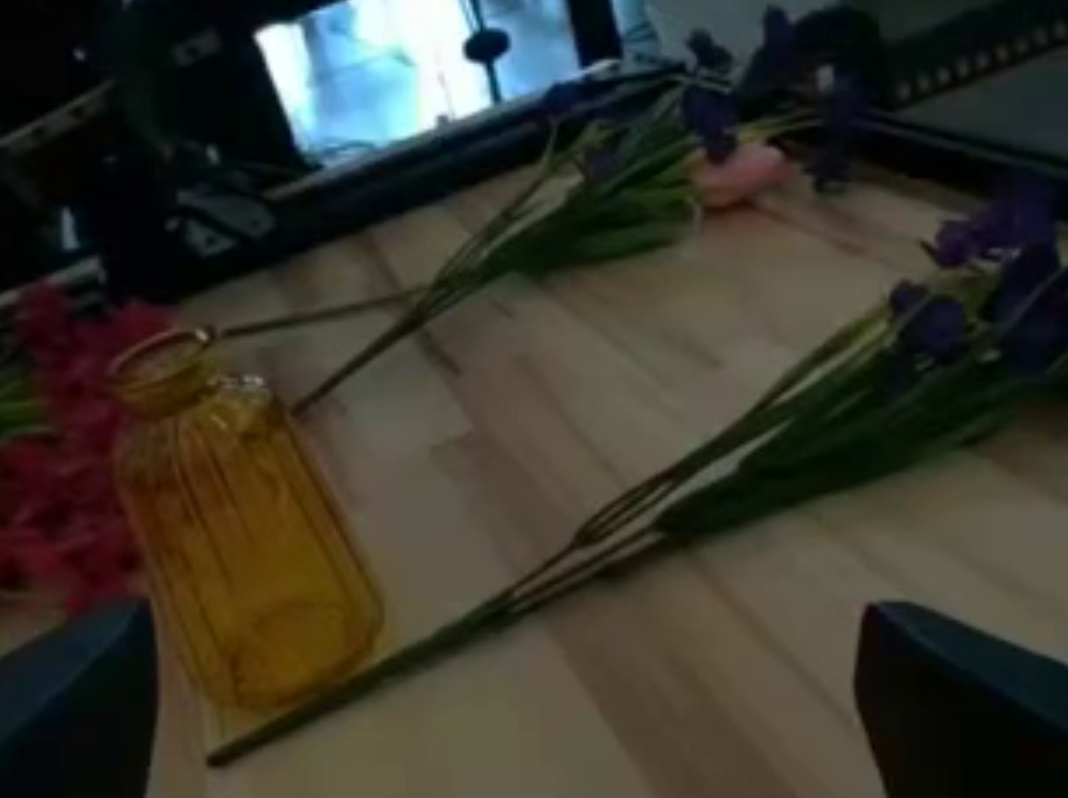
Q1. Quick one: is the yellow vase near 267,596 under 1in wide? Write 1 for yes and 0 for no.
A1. 0

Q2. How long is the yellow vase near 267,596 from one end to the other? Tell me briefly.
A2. 4.4in end to end.

